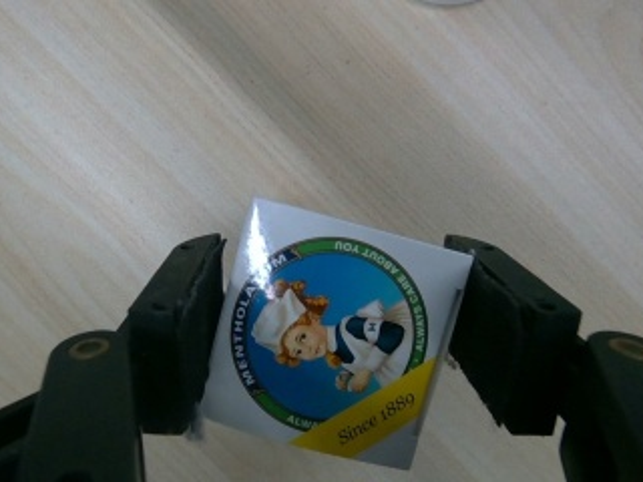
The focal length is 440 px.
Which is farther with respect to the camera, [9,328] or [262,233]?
[9,328]

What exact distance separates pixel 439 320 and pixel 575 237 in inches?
3.59

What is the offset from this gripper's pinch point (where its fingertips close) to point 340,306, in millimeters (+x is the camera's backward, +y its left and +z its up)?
(28, -2, -6)

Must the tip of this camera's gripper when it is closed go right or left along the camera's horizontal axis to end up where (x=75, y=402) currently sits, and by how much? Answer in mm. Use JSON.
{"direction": "left", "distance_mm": 33}

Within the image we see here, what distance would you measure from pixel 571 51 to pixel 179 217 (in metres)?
0.14

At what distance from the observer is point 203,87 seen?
0.464 feet

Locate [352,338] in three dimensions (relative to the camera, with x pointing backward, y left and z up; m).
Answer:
(-0.085, -0.006, -0.019)

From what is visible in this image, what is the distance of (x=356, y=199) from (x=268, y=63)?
5.3 centimetres

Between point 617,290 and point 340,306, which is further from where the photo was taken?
point 617,290

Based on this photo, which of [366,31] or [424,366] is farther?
[366,31]

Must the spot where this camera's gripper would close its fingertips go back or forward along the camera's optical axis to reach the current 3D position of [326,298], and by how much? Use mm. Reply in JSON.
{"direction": "back", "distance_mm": 28}

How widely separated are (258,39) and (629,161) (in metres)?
0.13

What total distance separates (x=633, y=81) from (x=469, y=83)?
5.4 cm

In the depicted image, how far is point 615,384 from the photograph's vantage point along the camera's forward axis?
0.06 m

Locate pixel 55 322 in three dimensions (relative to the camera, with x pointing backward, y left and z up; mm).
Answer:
(-144, 91, -28)

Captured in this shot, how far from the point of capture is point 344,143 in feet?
0.48

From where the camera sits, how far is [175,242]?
14.4 cm

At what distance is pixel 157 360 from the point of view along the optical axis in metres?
0.07

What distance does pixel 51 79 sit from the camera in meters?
0.14

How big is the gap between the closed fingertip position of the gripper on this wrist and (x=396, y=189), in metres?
0.05

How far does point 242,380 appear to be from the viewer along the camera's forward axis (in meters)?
0.09

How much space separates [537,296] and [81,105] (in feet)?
0.47

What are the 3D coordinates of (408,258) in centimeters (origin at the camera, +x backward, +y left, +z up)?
(-8.6, -1.7, -0.3)

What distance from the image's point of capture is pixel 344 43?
0.14 meters

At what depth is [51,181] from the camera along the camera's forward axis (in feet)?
0.46
